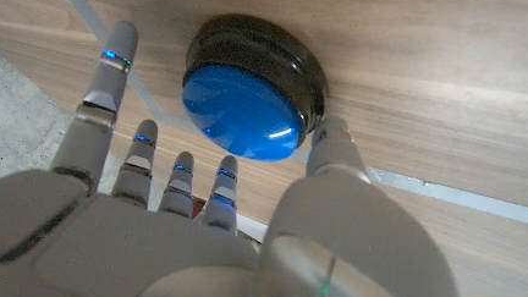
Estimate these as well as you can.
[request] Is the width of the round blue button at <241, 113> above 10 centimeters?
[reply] no
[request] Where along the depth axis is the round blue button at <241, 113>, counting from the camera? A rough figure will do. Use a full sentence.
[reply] The round blue button at <241, 113> appears at a camera distance of 6 inches.
